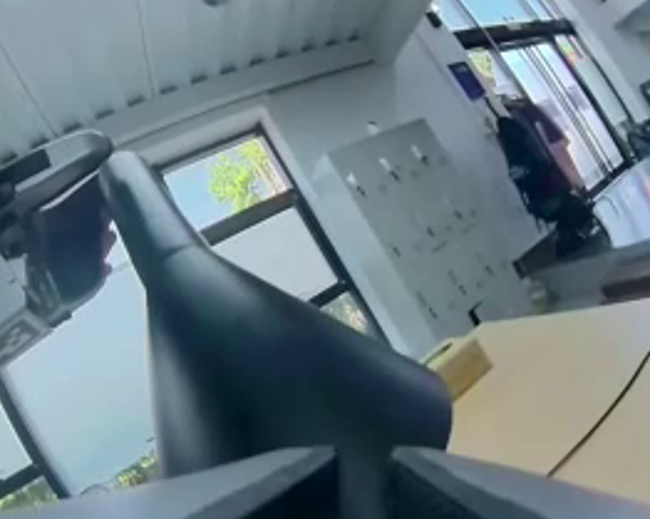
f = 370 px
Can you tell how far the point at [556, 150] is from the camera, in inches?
It's 107.8 in away.
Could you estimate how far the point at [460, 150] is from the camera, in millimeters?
3175 mm, roughly.
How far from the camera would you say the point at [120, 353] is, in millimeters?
About 2411 mm.
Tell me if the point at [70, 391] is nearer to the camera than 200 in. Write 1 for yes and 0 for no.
1
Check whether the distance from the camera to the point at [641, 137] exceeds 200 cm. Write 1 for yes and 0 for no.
1
